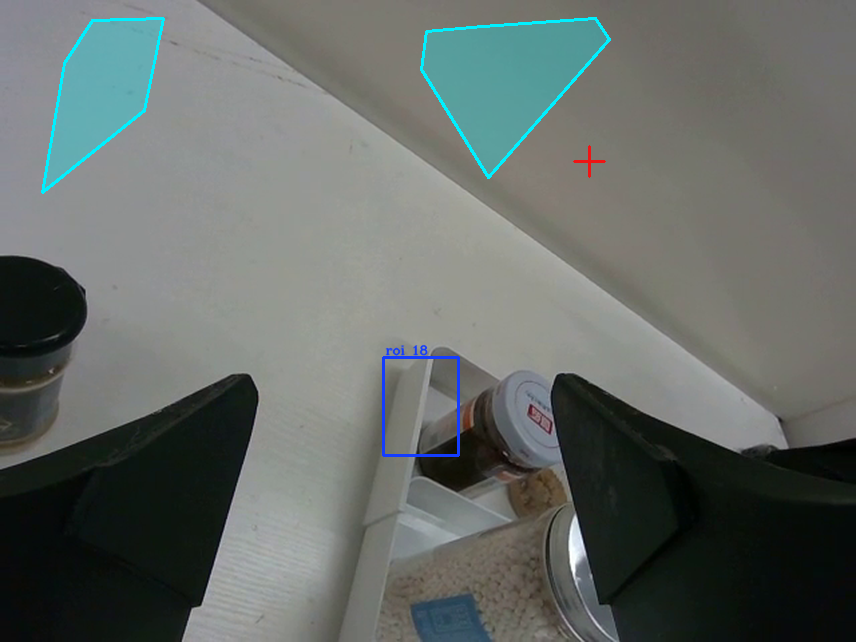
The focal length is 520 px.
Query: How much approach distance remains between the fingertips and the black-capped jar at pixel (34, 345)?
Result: 0.024 metres
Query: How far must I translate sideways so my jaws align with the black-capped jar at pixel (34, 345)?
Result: 0.125 metres left
